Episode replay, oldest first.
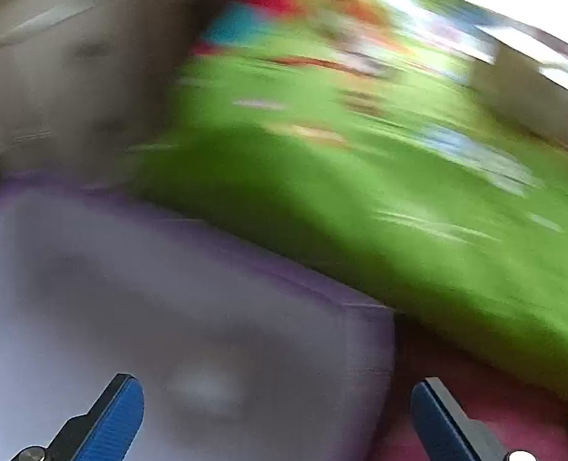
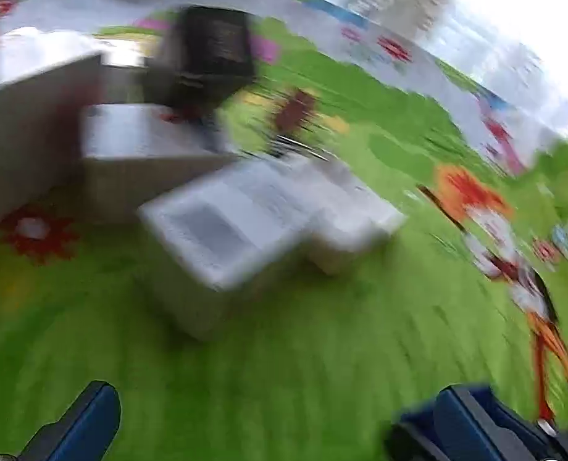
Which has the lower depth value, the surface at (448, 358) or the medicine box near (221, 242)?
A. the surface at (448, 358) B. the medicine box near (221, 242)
B
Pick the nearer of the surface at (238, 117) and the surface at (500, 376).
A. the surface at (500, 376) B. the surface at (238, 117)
A
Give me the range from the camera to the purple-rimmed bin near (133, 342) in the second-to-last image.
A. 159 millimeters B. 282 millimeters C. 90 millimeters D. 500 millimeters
B
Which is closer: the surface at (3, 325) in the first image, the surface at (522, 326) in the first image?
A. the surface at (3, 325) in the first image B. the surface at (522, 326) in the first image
B
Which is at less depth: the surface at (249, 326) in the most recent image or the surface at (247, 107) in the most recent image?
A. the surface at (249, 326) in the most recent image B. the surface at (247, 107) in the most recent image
A
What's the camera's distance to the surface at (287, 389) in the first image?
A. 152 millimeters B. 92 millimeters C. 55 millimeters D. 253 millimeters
D
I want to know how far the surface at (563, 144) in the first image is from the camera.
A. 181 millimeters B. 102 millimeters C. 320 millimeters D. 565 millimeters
C
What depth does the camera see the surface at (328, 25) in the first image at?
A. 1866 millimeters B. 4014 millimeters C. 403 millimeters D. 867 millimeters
C
